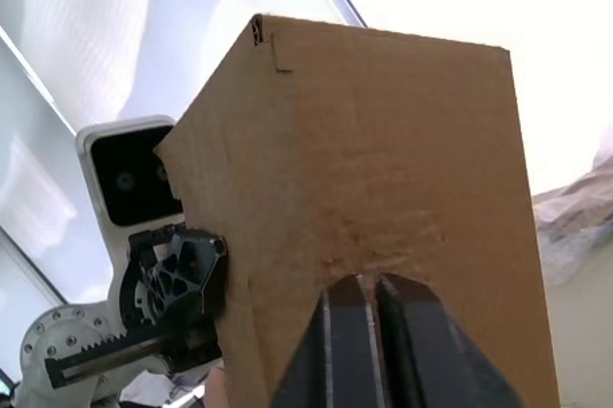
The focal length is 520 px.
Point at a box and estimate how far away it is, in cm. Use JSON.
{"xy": [343, 150], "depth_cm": 10.8}
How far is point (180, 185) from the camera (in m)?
0.18
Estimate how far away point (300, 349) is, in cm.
7.4
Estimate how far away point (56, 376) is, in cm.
18.1
